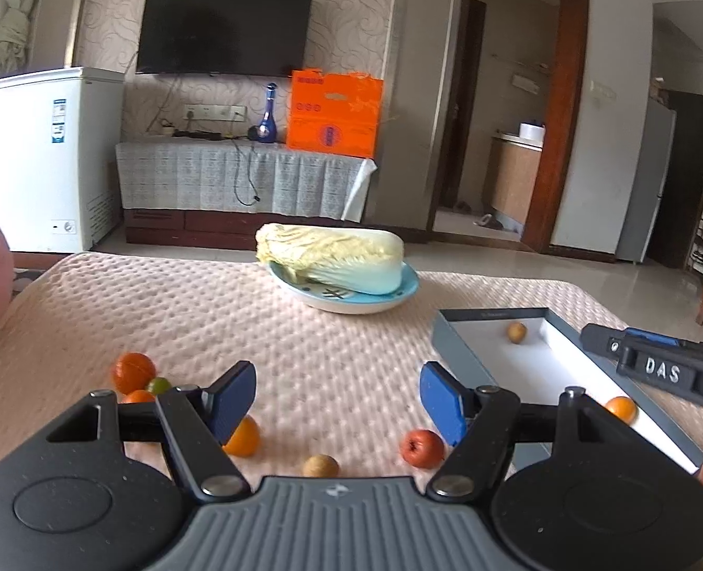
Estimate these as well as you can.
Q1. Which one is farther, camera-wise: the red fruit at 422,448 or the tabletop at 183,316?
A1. tabletop

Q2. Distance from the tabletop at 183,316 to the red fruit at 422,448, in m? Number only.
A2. 0.30

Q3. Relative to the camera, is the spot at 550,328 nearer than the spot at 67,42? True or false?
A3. true

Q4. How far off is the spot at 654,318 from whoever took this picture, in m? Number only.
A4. 1.93

